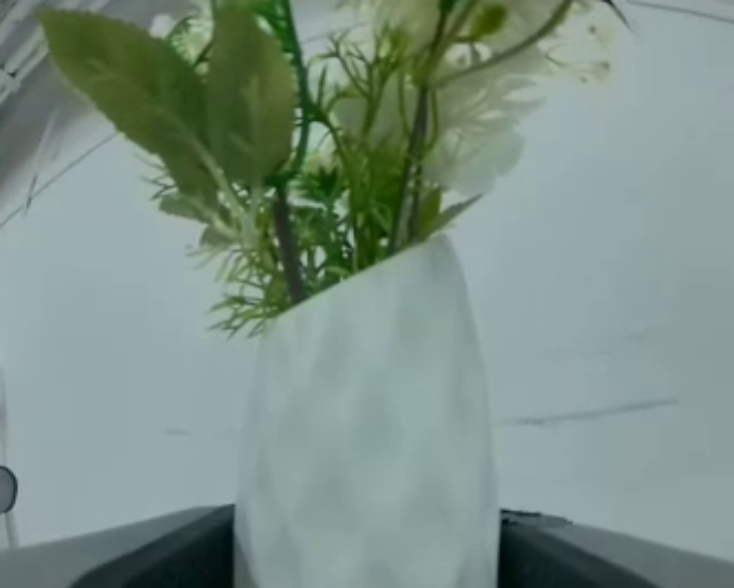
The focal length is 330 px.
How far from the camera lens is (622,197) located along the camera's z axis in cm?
59.4

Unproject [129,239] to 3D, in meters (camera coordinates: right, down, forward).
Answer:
(-0.753, -0.196, 0.945)

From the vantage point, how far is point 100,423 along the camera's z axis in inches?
30.44

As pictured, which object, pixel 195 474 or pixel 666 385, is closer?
pixel 666 385

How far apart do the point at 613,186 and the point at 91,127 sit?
2126mm

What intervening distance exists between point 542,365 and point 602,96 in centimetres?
68.1

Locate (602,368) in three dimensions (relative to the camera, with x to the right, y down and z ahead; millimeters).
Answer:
(418, 118, 510)

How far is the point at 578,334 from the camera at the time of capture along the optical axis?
54.0 cm

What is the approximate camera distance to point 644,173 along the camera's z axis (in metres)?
0.597

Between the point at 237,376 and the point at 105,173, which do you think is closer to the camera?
the point at 237,376

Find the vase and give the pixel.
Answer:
(365, 560)

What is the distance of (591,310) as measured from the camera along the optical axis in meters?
0.547

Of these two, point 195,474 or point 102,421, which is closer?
point 195,474

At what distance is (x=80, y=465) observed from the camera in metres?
0.758

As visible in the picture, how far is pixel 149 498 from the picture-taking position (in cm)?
65.5

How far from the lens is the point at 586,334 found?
536 millimetres

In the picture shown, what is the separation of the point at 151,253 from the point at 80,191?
740 mm

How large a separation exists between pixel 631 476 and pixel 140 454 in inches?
43.17
